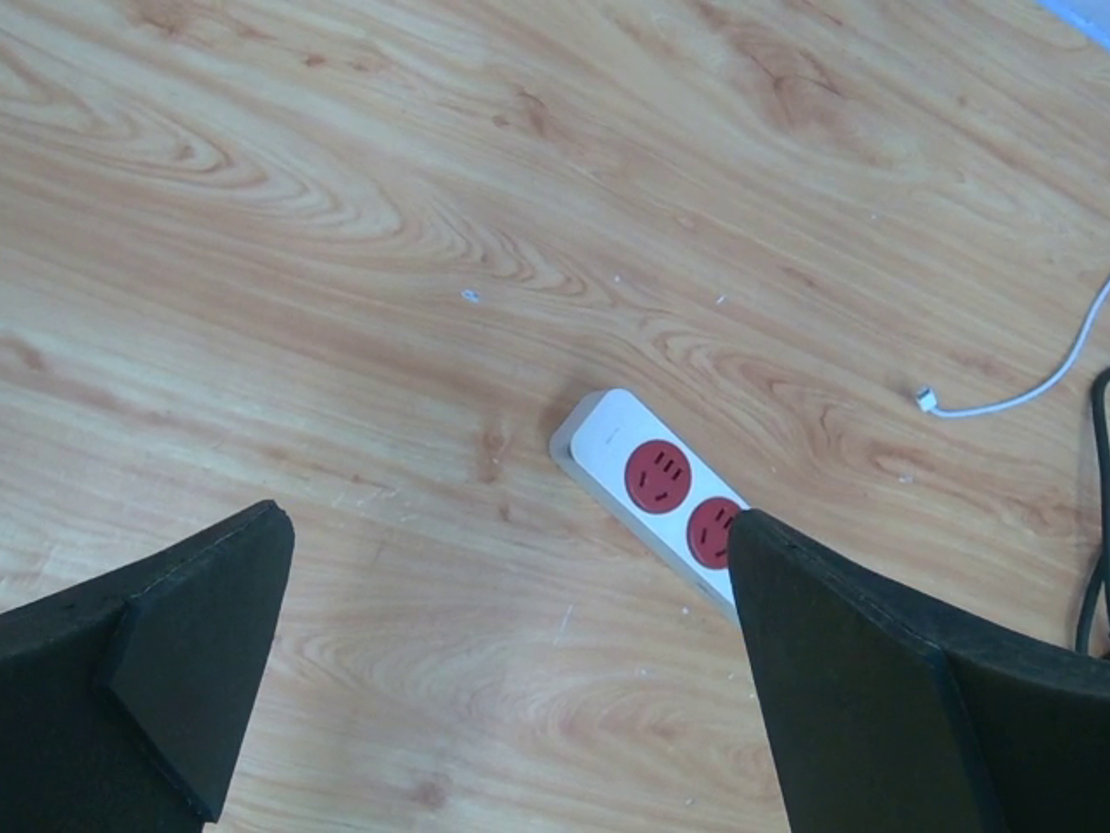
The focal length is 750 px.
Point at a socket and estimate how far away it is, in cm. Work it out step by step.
Location: (611, 446)
Edges: (635, 533), (701, 460)
Size in the image = √((701 - 635)² + (533 - 460)²) = 98 px
Physical size ≈ 5.0 cm
Distance from the camera = focal length · physical size / size in the image = 750 · 5.0 / 98 = 38.3 cm
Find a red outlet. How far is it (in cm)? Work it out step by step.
Location: (656, 469)
Edges: (658, 439), (658, 512)
Size in the image = 512 - 439 = 73 px
Physical size ≈ 3.6 cm
Distance from the camera = focal length · physical size / size in the image = 750 · 3.6 / 73 = 37.0 cm
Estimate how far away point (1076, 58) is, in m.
0.52
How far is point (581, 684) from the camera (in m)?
0.39
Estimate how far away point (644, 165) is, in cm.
41.5
